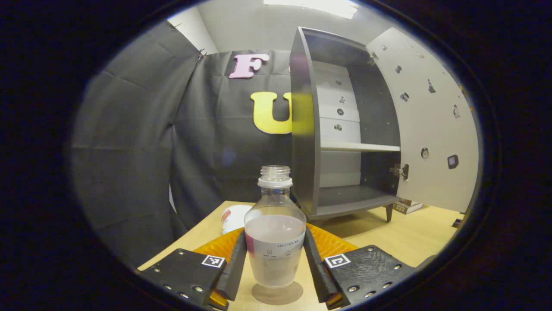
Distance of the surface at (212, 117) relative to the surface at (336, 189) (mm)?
808 millimetres
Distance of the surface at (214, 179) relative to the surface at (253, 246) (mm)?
717 millimetres
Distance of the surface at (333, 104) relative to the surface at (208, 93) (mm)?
783 millimetres
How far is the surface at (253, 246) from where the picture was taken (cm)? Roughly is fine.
Depth: 10 centimetres.
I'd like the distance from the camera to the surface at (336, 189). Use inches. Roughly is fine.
Approximately 22 inches.
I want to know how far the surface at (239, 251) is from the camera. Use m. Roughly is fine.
Around 0.09 metres.
